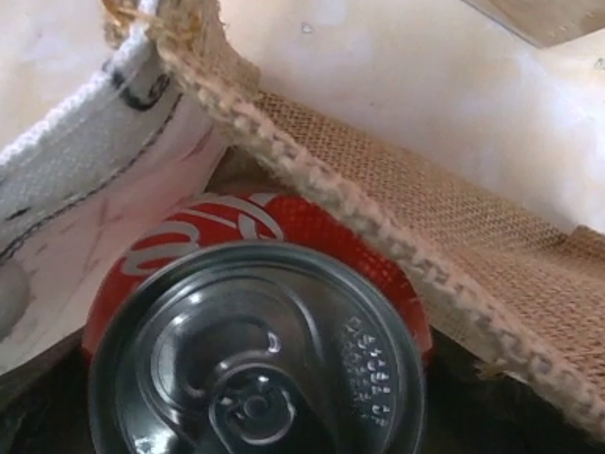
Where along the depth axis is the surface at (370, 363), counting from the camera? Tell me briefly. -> Around 9.9 centimeters.
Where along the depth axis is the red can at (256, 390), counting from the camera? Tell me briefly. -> Around 9.7 centimeters.
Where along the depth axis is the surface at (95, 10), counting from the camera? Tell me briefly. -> Around 19.8 centimeters.
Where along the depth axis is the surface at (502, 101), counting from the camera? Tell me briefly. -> Around 21.1 centimeters.
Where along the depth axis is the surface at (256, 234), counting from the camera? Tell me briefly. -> Around 10.1 centimeters.
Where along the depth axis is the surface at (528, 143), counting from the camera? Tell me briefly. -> Around 21.3 centimeters.
